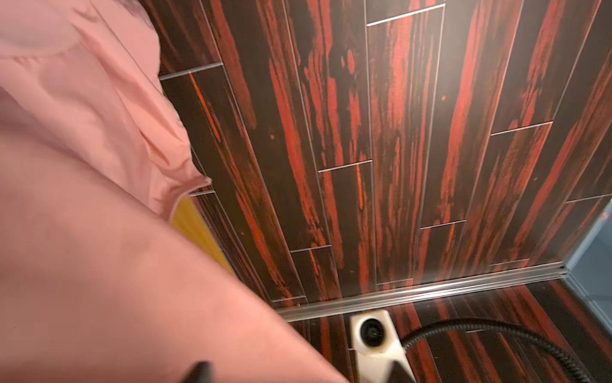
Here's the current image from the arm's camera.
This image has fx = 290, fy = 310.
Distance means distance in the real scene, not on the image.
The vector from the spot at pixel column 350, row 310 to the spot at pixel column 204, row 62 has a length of 77.0 centimeters.
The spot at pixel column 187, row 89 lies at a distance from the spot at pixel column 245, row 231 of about 33.3 centimeters.
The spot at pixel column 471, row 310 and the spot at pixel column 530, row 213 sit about 31.2 centimeters from each other.
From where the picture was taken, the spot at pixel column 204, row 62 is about 46.3 centimeters away.
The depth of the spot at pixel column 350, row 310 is 91.4 centimeters.
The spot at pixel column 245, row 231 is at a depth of 69.9 centimeters.
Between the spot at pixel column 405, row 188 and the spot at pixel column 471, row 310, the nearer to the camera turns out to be the spot at pixel column 405, row 188.
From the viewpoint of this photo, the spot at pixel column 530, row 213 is 72.4 centimeters away.
